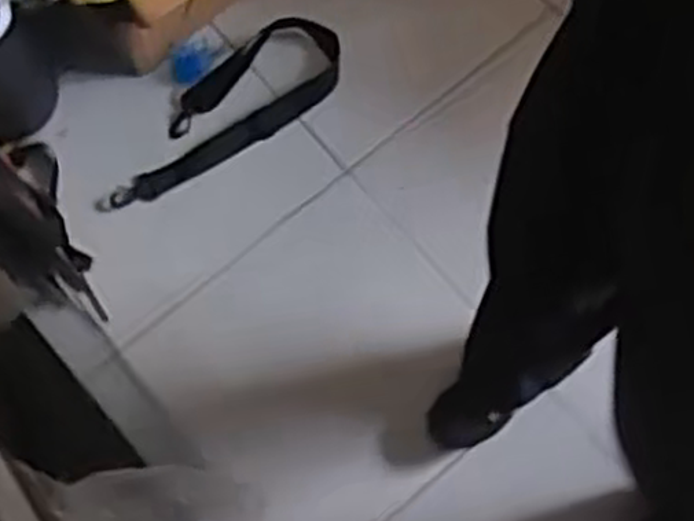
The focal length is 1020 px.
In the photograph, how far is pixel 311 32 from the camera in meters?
1.467

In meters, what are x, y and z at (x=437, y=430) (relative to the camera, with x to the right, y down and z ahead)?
(0.112, 0.209, 1.246)

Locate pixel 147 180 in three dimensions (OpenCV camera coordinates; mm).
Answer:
(-276, -111, 1424)

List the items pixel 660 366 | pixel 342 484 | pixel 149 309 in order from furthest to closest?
pixel 149 309 > pixel 342 484 > pixel 660 366

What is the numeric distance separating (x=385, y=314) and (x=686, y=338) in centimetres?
56.8

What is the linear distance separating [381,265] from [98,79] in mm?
474

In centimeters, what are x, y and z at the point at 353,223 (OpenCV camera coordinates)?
(1.0, -5.2, 141.9)

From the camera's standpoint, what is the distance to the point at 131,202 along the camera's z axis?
4.636 ft

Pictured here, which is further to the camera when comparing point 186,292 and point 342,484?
point 186,292

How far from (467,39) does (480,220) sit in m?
0.294

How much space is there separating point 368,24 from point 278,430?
617 millimetres

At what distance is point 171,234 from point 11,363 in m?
0.750

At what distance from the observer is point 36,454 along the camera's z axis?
0.604m

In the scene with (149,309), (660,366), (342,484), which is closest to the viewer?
(660,366)

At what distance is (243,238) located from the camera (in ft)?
4.589

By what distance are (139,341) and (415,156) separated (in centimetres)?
45.3

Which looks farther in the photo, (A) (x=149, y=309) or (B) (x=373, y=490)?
(A) (x=149, y=309)

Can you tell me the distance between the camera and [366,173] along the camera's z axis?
1413 millimetres

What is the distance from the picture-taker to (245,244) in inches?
55.04

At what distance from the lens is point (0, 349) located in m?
0.660

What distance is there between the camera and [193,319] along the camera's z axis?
4.520 feet

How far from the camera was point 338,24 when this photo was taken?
1481mm
